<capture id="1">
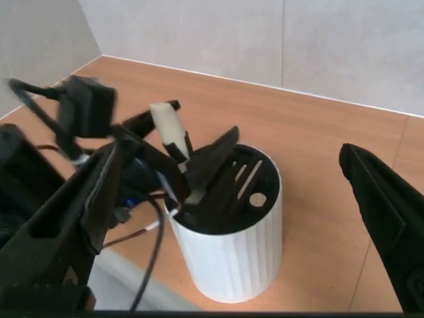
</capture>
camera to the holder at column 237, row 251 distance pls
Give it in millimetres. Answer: 356mm.
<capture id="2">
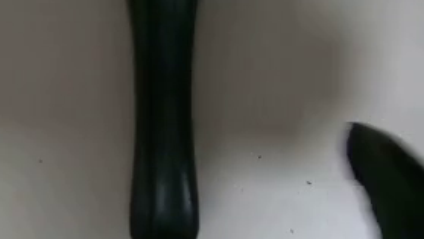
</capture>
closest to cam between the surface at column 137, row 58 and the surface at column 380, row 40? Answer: The surface at column 137, row 58.
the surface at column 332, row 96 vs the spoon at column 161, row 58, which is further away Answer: The surface at column 332, row 96.
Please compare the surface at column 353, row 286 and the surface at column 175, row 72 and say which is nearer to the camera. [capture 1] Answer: The surface at column 353, row 286.
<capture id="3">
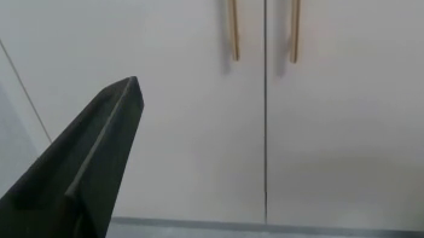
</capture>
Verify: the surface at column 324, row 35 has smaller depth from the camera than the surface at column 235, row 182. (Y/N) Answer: Y.
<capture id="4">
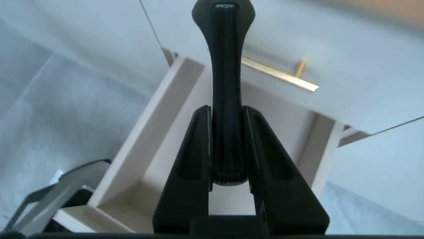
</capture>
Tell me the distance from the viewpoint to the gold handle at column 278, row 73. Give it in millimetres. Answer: 289mm.
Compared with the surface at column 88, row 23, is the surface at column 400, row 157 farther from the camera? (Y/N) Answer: N.
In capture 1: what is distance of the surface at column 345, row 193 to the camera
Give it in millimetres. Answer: 570mm.
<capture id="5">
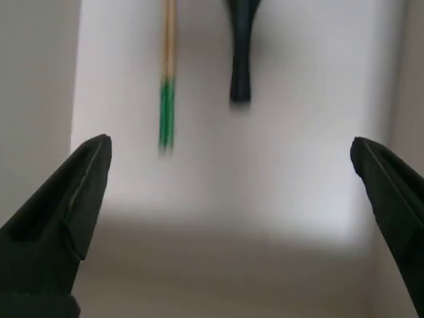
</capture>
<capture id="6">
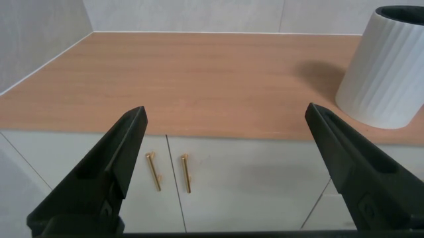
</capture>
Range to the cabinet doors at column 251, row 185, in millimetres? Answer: 586mm.
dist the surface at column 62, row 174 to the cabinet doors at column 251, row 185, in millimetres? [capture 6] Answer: 521mm.
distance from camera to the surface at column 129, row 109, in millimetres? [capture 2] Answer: 168mm.
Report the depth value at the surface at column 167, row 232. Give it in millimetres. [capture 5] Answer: 345mm.
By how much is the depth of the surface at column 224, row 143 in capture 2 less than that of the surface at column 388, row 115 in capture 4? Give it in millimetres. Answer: 110mm.
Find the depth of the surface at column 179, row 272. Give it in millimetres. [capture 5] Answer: 347mm.
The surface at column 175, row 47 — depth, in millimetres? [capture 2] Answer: 141mm.
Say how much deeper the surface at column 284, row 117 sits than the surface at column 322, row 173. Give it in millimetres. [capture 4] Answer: 165mm.
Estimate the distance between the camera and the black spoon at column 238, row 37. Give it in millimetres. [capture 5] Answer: 313mm.
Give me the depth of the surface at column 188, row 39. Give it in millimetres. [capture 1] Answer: 899mm.
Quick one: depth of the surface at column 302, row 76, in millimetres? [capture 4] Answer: 291mm.
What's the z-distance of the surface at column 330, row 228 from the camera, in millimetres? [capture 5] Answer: 333mm.
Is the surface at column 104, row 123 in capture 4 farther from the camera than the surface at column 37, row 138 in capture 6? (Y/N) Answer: Y.
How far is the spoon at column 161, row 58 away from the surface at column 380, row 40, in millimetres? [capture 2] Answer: 77mm.
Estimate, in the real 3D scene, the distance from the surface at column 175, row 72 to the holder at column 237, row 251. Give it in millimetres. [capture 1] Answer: 778mm.
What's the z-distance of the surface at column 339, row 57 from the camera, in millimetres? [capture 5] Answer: 325mm.
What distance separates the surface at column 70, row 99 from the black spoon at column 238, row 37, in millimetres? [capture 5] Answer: 184mm.
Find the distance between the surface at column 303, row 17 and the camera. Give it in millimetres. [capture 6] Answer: 854mm.
